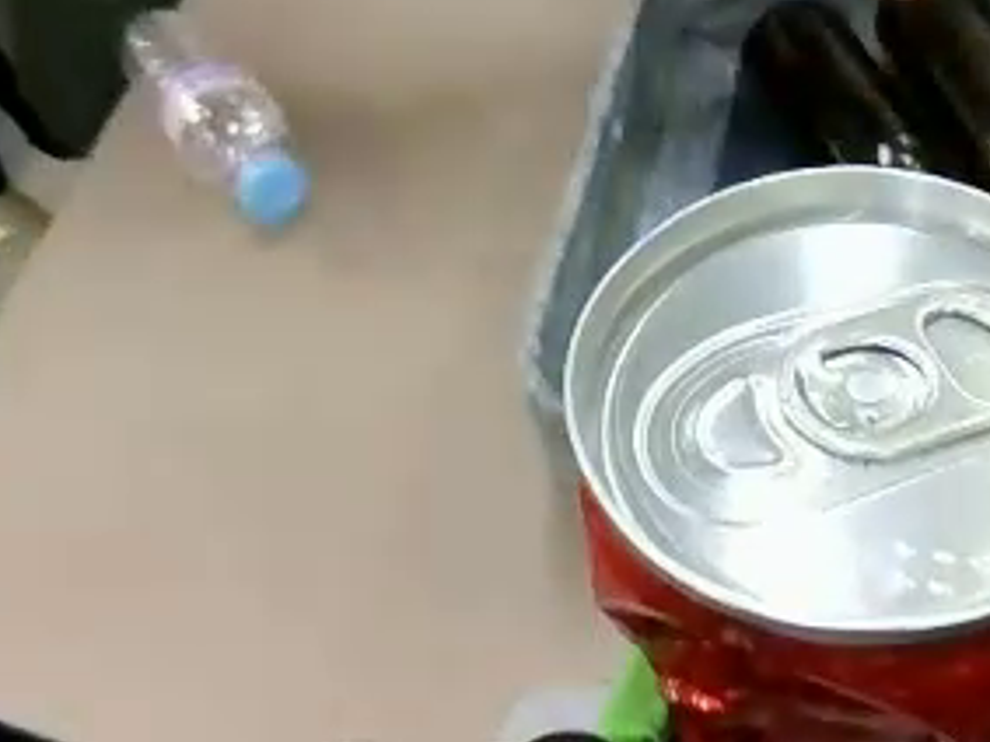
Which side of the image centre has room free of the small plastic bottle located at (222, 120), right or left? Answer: Right.
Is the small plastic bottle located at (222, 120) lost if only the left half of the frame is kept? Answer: No.
